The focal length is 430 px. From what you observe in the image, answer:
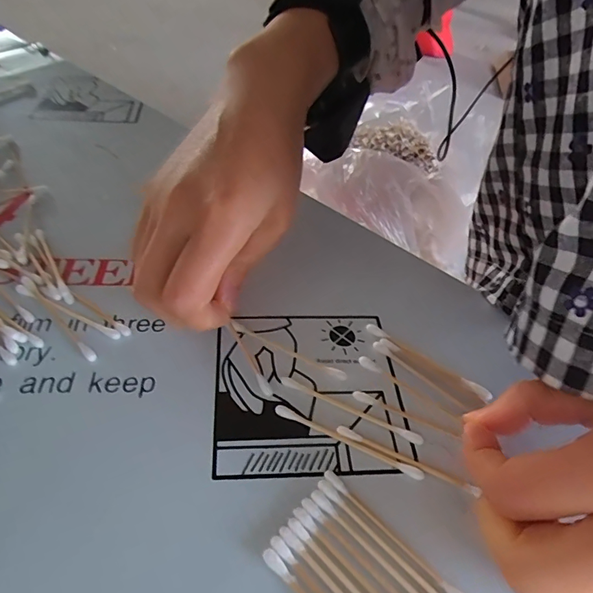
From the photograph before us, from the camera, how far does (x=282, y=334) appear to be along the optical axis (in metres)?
0.24

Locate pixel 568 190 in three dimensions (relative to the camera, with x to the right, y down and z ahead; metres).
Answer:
(0.122, -0.048, 0.194)

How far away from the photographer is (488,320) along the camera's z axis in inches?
10.19

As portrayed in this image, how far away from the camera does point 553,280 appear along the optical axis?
0.543ft

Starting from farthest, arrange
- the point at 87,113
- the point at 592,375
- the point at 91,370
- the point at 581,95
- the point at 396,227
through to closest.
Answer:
the point at 396,227 → the point at 87,113 → the point at 91,370 → the point at 581,95 → the point at 592,375

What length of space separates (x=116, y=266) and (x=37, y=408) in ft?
0.31

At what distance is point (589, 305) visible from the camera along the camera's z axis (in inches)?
5.99

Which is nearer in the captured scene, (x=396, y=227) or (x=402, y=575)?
(x=402, y=575)

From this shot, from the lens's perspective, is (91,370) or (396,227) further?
(396,227)

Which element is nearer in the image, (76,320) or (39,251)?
(76,320)

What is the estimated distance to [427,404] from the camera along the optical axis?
210mm

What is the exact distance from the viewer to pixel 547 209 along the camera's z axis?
20.9cm

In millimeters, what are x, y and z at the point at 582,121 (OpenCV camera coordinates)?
(117, -72, 176)

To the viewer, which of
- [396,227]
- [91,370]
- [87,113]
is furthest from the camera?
[396,227]

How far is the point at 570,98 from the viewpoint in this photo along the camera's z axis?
0.18 meters

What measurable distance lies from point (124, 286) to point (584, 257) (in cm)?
23.0

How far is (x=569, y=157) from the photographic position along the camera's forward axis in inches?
7.36

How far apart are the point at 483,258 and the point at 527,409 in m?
0.14

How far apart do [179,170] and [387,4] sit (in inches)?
6.52

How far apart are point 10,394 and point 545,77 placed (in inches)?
11.27

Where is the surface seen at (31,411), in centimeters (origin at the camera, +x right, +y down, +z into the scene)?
(-12.3, 5.3, 20.1)

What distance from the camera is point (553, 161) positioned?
19.6 centimetres

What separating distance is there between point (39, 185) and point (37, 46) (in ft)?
1.00
